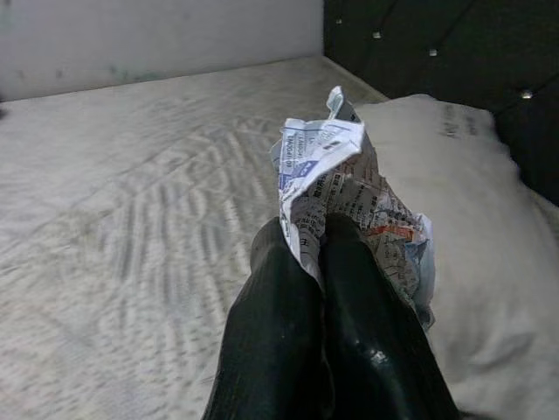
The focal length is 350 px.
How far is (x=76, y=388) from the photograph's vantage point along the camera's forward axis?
1.493 ft

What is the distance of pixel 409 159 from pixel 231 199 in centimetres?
36.7

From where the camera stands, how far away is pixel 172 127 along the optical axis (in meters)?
1.026

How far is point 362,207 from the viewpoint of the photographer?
11.4 cm

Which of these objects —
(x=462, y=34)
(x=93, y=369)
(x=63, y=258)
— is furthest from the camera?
(x=462, y=34)

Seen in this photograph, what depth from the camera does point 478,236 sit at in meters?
0.438

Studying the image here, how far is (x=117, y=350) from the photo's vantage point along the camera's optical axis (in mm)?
493

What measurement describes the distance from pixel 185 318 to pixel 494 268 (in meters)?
0.417

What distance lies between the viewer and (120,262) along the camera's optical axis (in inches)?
24.59

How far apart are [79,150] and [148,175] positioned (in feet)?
0.843

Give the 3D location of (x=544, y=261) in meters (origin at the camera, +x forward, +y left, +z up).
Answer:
(0.424, -0.315, -0.063)

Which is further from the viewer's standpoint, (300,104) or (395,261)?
(300,104)

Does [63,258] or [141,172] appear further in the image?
[141,172]

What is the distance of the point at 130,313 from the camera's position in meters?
0.538

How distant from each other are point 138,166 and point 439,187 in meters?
0.687

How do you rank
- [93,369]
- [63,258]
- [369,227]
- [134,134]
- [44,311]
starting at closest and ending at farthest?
1. [369,227]
2. [93,369]
3. [44,311]
4. [63,258]
5. [134,134]

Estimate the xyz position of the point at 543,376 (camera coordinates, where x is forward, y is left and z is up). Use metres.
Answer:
(0.390, -0.288, -0.183)

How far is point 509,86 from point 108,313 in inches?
33.25

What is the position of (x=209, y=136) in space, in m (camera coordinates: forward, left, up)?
(0.967, 0.193, 0.193)

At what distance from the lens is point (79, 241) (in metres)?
0.674

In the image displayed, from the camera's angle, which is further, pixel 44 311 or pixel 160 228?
pixel 160 228

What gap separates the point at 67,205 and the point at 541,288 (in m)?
0.842

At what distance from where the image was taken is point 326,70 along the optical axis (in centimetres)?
130.6
